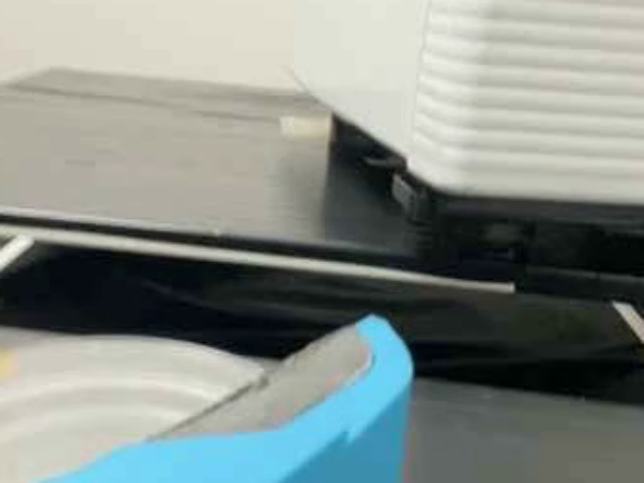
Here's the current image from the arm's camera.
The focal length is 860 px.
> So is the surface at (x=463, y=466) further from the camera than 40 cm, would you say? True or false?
False
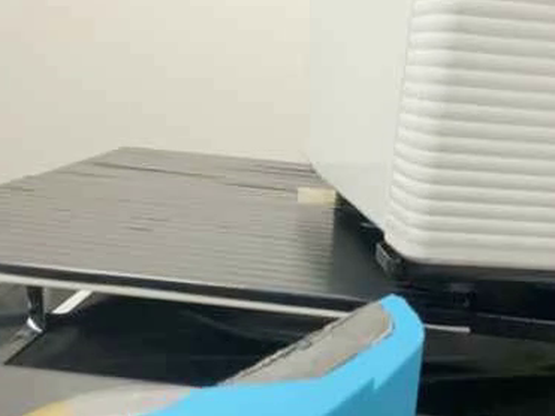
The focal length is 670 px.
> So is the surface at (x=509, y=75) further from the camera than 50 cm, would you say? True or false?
False
